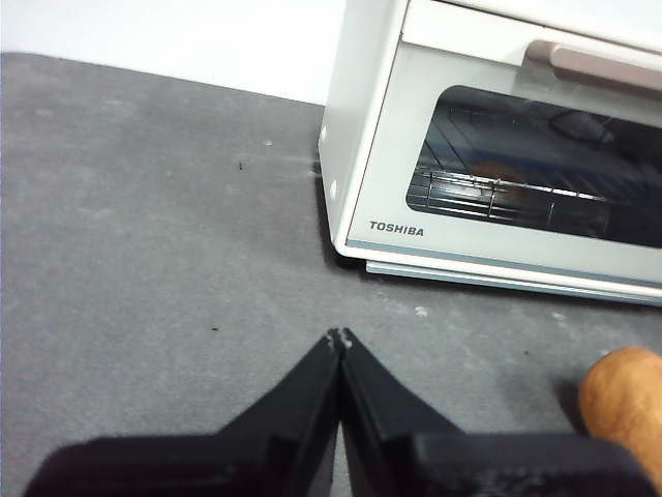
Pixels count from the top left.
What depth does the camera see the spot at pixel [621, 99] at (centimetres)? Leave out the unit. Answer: 28.8
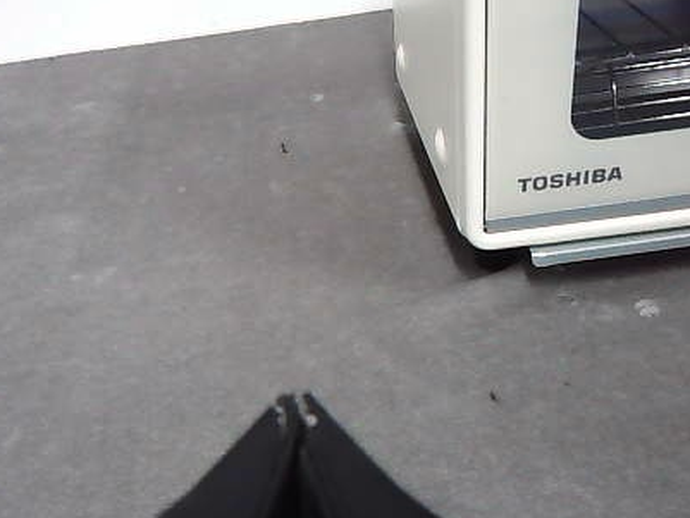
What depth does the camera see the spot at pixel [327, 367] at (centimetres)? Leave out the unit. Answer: 32.0
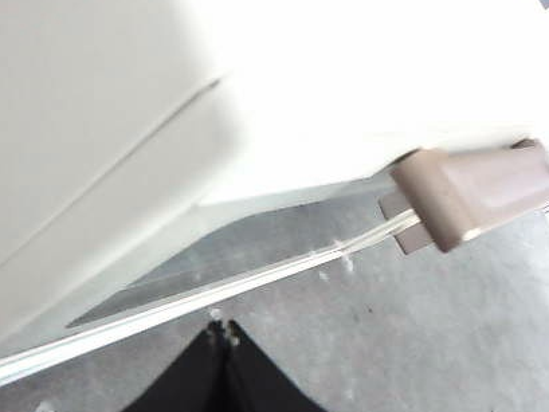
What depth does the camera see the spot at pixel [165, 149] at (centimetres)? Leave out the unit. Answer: 10.1
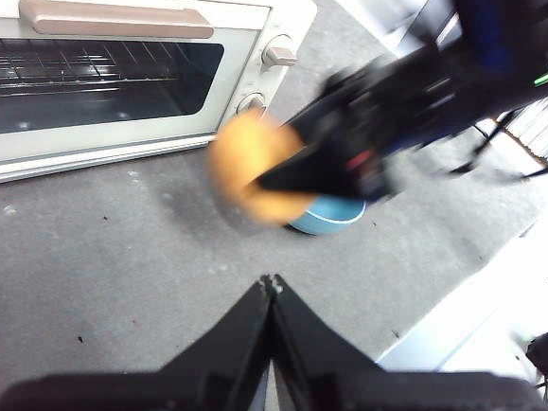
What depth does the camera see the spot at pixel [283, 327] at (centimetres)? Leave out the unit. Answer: 9.5
